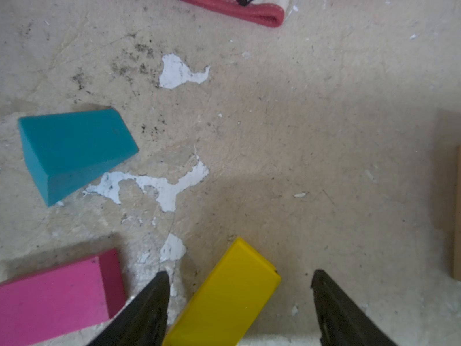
> Copying the photo's arrangement of the yellow bar at [226, 302] and the teal block at [74, 146] onto a shelf, which side would the teal block at [74, 146] occupy, left or right?
left
> Of the two ends of the x-interval covering the teal block at [74, 146] and the yellow bar at [226, 302], which, left or right, is set by the teal block at [74, 146]?
left
> Reading the picture upward from its lower edge, which comes last, the teal block at [74, 146] or the magenta block at [41, 296]?
the teal block
